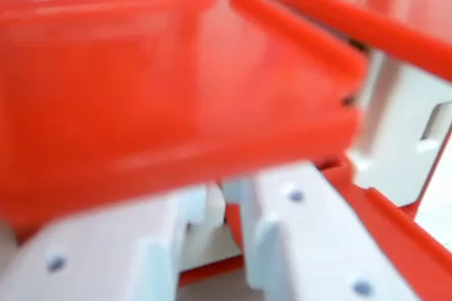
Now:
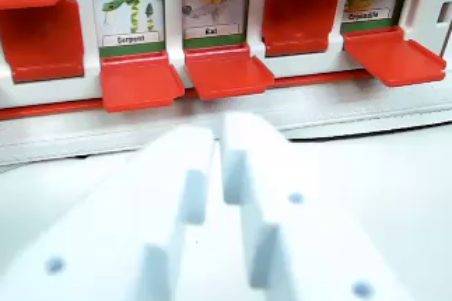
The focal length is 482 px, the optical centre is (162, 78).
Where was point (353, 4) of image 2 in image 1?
hidden
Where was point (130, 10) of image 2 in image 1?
out of view
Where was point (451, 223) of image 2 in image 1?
out of view
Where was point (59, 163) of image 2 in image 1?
out of view
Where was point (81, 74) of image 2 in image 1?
out of view
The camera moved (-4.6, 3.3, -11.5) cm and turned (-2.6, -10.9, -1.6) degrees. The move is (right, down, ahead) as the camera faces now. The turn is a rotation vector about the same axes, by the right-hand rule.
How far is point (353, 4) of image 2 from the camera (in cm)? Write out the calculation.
Same point in image 1: hidden, so can't triangulate
Estimated depth ≈ 19.4 cm
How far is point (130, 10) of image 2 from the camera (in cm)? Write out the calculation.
Same point in image 1: out of view, so can't triangulate
Estimated depth ≈ 17.9 cm
